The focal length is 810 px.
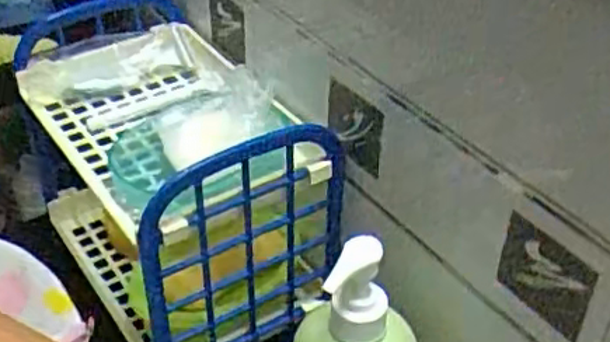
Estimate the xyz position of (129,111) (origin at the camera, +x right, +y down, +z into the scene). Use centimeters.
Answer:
(-12.3, -4.2, 55.8)

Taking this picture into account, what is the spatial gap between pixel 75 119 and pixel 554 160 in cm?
35.1

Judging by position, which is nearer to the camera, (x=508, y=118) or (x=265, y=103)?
(x=265, y=103)

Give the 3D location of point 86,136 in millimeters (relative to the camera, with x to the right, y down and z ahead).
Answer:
(-150, -24, 546)

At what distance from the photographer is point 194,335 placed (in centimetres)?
50.9

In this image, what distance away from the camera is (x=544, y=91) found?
22.30 inches

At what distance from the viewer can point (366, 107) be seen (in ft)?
1.512

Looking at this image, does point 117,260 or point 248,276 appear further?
point 117,260

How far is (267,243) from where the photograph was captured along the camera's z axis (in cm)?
53.2

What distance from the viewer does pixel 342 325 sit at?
0.430 metres

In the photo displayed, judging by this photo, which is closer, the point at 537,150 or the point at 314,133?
the point at 314,133

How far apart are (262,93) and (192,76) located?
0.087 meters

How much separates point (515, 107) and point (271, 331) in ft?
0.763

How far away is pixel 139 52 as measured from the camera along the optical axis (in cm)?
59.9

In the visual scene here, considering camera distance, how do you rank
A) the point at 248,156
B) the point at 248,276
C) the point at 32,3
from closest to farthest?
the point at 248,156
the point at 248,276
the point at 32,3

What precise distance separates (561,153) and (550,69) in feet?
0.254

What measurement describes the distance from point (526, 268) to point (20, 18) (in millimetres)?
544

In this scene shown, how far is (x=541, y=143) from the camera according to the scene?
23.54 inches

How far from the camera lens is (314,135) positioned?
47.2 centimetres

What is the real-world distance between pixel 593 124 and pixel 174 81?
30.1cm

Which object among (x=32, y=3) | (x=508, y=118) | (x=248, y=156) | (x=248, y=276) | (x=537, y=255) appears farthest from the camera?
(x=32, y=3)

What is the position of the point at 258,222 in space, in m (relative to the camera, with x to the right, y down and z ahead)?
(-0.028, 0.031, 0.480)

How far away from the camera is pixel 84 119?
1.821ft
